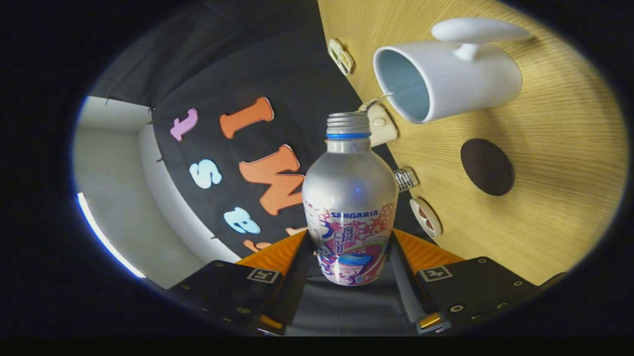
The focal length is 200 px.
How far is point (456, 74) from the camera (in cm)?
7.8
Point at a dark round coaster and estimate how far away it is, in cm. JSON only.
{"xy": [486, 162], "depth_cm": 17.7}
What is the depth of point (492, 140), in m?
0.15
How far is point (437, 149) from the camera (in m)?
0.30
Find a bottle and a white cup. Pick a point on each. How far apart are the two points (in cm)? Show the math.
Bottle: pixel (351, 190), depth ≈ 10.3 cm
White cup: pixel (449, 76), depth ≈ 7.9 cm
Difference across the image ≈ 9.2 cm
Depth difference = 10.3 - 7.9 = 2.4 cm
Straight-line distance = sqrt(difference across the image^2 + depth difference^2) = sqrt(9.2^2 + 2.4^2) = 9.5 cm
